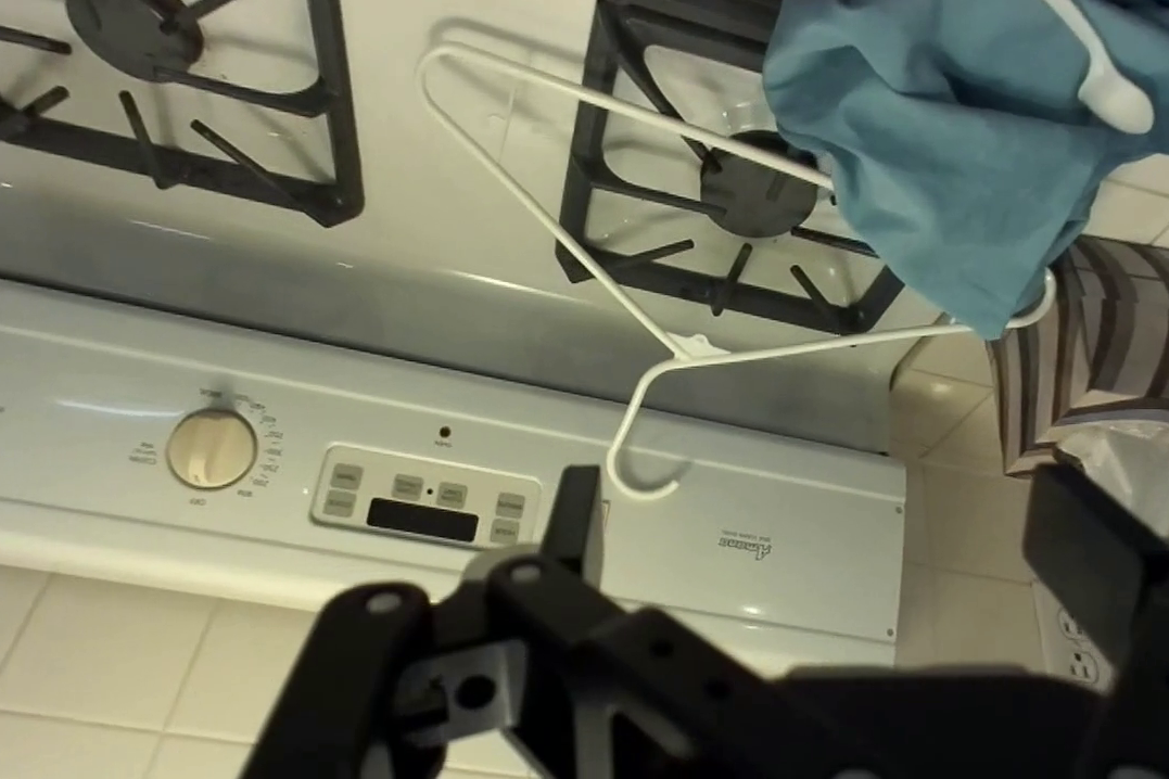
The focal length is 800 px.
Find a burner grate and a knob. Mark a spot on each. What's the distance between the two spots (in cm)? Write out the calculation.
Burner grate: at (26, 129), depth: about 55.0 cm
Knob: at (214, 435), depth: about 52.3 cm
Gap in the image plane: about 25.5 cm
Depth gap = 55.0 - 52.3 = 2.7 cm
Straight-line distance = sqrt(gap in the image plane^2 + depth gap^2) = sqrt(25.5^2 + 2.7^2) = 25.6 cm
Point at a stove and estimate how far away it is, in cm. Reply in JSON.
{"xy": [711, 232], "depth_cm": 59.6}
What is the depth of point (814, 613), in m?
0.582
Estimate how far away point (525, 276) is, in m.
0.640
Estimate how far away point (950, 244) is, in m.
0.422
